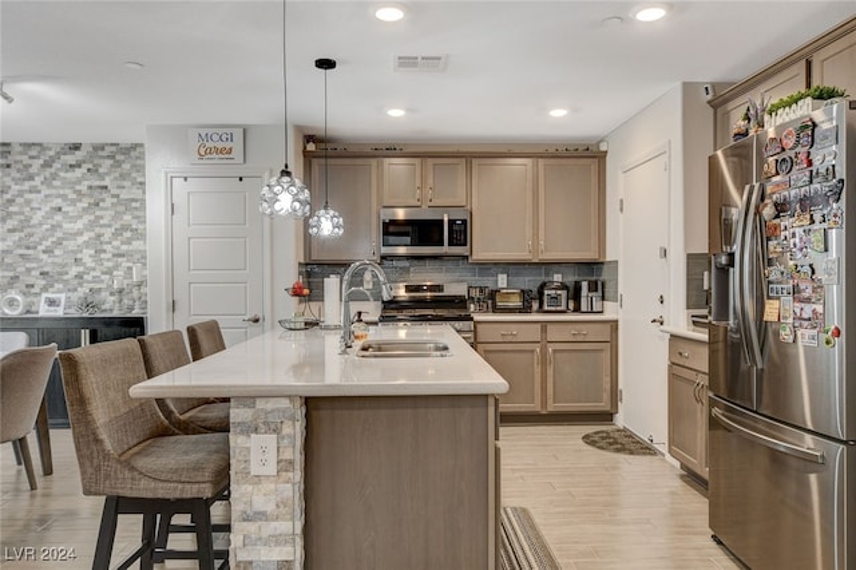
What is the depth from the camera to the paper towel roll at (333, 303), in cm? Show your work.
Opposite edges: (332, 274), (332, 325)
Physical span across the view: about 32.1 cm
Apparent span = 325 - 274 = 51 px
Focal length: about 570 px
Depth = focal length * physical span / apparent span = 570 * 32.1 / 51 = 358.8 cm
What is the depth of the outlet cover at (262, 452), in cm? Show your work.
Opposite edges: (263, 434), (263, 476)
Physical span across the view: about 12.8 cm
Apparent span = 476 - 434 = 42 px
Depth = focal length * physical span / apparent span = 570 * 12.8 / 42 = 173.7 cm
